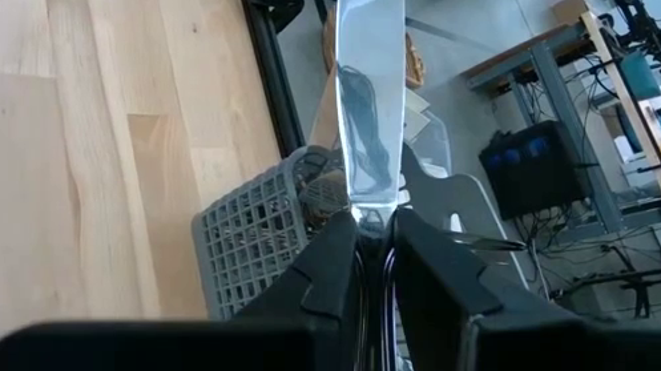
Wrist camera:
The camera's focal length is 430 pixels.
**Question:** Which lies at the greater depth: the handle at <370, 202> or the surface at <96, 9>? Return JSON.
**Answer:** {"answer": "surface at <96, 9>"}

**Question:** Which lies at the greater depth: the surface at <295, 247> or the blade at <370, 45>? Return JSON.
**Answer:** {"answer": "surface at <295, 247>"}

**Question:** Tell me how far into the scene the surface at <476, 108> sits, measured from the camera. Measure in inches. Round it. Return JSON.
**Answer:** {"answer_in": 119}

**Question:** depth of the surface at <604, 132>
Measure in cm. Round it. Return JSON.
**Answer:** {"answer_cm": 297}

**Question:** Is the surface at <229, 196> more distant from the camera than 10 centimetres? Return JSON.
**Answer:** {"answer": true}

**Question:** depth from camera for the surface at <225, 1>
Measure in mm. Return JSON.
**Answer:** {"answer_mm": 455}

